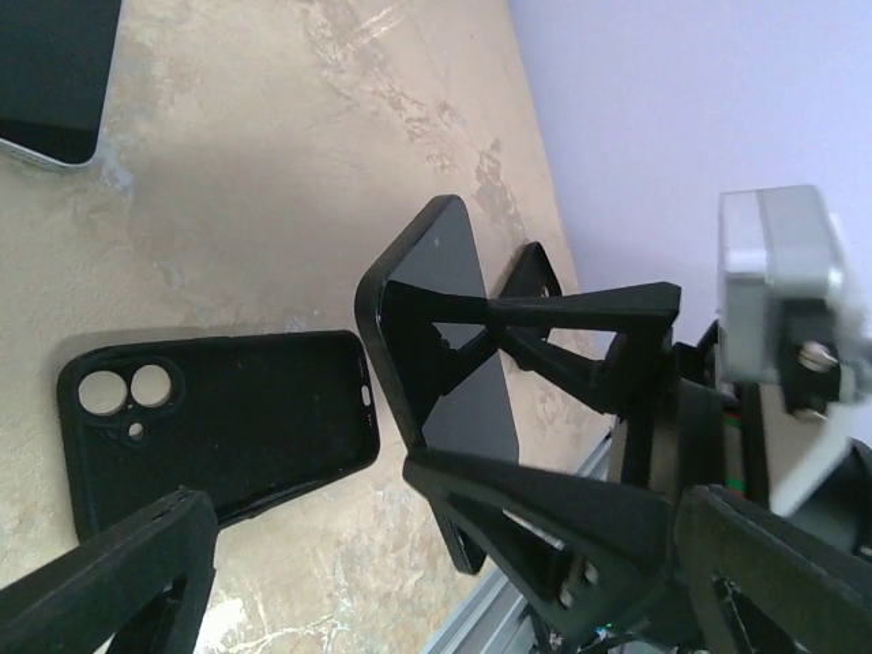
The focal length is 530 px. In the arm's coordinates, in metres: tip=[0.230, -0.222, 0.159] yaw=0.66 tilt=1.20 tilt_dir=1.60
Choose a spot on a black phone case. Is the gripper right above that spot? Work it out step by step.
Black phone case: at (265, 421)
Spot straight below the gripper: (66, 537)
Gap right in the picture ≈ 0.070 m
Gap up in the picture ≈ 0.052 m
Picture right, in the arm's axes = (cos(yaw), sin(yaw)) = (cos(0.66), sin(0.66)) = (0.790, 0.613)
Picture up, in the arm's axes = (-sin(yaw), cos(yaw)) = (-0.613, 0.790)
Move = gap right × picture right + gap up × picture up = 0.070 × (0.790, 0.613) + 0.052 × (-0.613, 0.790) = (0.023, 0.084) m
New position = tip + move = (0.230, -0.222) + (0.023, 0.084) = (0.253, -0.138) m
Length of the move = √(0.023² + 0.084²) = 0.087 m
Lined up (within 0.02 m)? 0.087 ≥ 0.02, so no
